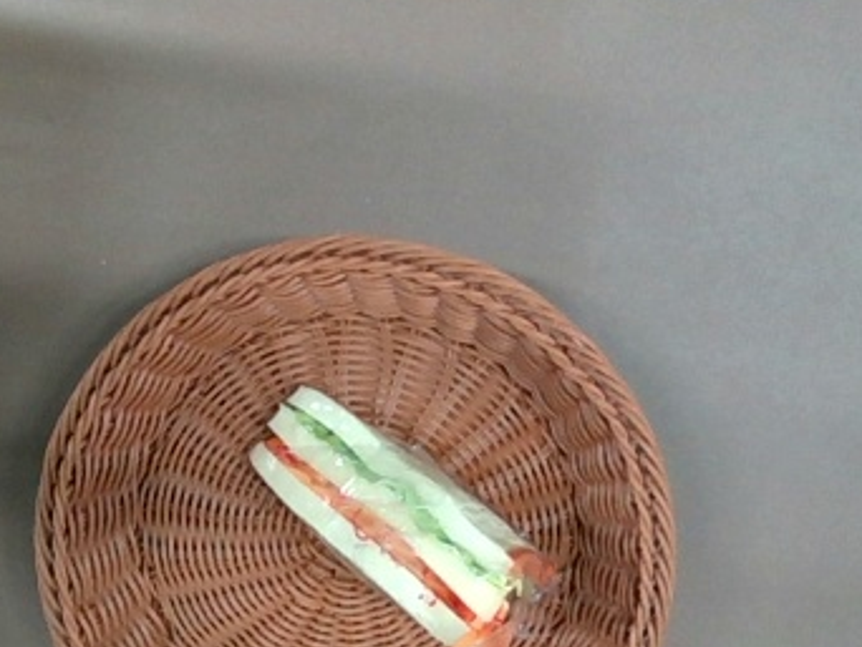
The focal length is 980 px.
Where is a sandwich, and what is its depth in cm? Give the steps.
Position in the image: (402, 519)
Edge pixels: (359, 569), (442, 472)
Span in pixels = √((442 - 359)² + (569 - 472)²) = 128 px
True span ≈ 5.3 cm
Distance from the camera = focal length × true span / span in pixels = 980 × 5.3 / 128 = 40.6 cm
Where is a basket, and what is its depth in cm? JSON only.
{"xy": [172, 560], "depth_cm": 49.2}
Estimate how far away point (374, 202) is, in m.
0.472
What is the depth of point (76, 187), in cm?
48.1
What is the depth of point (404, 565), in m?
0.383
